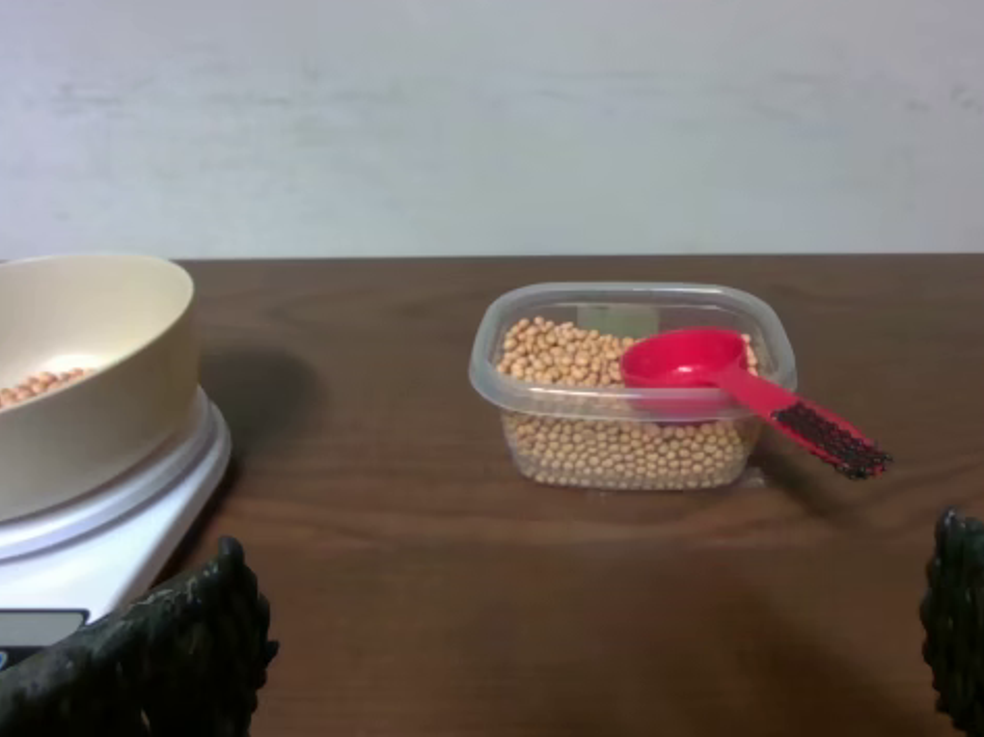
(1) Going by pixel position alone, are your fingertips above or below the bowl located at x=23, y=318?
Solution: below
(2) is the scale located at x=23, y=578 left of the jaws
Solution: yes
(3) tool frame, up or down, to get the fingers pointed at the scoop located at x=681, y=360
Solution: down
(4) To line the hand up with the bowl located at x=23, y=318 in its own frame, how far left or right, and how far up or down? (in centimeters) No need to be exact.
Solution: 30 to the left; 6 down
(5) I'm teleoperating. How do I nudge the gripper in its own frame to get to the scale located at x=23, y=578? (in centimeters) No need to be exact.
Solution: 23 to the left; 13 down; 14 forward
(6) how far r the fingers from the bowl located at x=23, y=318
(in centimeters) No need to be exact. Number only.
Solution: 40
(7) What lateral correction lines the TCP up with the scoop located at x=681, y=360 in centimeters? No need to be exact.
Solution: 5 to the right
